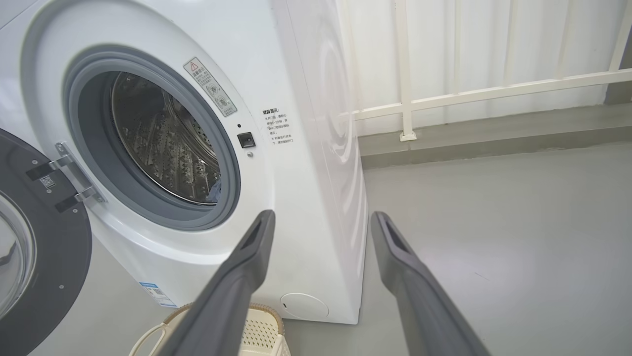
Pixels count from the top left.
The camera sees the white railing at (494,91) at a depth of 93 cm.
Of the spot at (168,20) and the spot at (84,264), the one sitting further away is the spot at (84,264).
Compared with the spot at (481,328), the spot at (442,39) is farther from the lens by 45 cm.
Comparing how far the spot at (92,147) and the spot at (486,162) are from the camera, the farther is the spot at (486,162).
